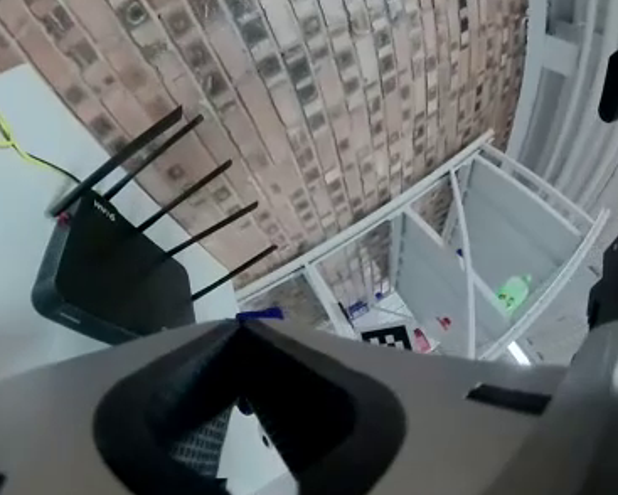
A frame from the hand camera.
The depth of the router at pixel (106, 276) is 23.4 cm.
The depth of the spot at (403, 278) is 155.0 cm.
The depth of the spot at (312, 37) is 43.6 cm.
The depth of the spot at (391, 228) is 120.5 cm.
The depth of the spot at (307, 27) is 41.5 cm.
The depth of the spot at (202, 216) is 65.3 cm.
